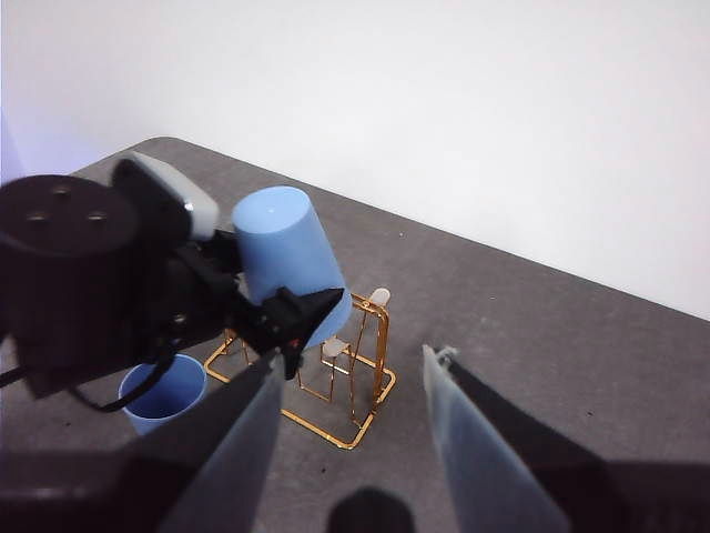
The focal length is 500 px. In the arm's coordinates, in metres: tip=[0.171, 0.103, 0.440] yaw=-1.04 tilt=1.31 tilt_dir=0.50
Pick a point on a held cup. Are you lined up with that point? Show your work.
Held cup: at (283, 261)
Where the gripper would land if lowered vertically: below the image
Offset right in the image ≈ -0.043 m
Offset up in the image ≈ 0.178 m
Image right, in the arm's axes = (cos(yaw), sin(yaw)) = (cos(-1.04), sin(-1.04)) = (0.506, -0.862)
Image up, in the arm's axes = (-sin(yaw), cos(yaw)) = (0.862, 0.506)
Move = offset right × image right + offset up × image up = -0.043 × (0.506, -0.862) + 0.178 × (0.862, 0.506) = (0.132, 0.127) m
Target = tip + move = (0.171, 0.103) + (0.132, 0.127) = (0.303, 0.230) m
Length of the move = √(0.132² + 0.127²) = 0.183 m
Lined up (within 0.02 m)? 0.183 ≥ 0.02, so no
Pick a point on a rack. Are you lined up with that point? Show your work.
Rack: at (383, 354)
Where the gripper would land if lowered vertically: below the image
Offset right in the image ≈ 0.055 m
Offset up in the image ≈ 0.304 m
Image right, in the arm's axes = (cos(yaw), sin(yaw)) = (cos(-1.04), sin(-1.04)) = (0.506, -0.862)
Image up, in the arm's axes = (-sin(yaw), cos(yaw)) = (0.862, 0.506)
Move = offset right × image right + offset up × image up = 0.055 × (0.506, -0.862) + 0.304 × (0.862, 0.506) = (0.290, 0.106) m
Target = tip + move = (0.171, 0.103) + (0.290, 0.106) = (0.461, 0.209) m
Length of the move = √(0.290² + 0.106²) = 0.309 m
Lined up (within 0.02 m)? 0.309 ≥ 0.02, so no
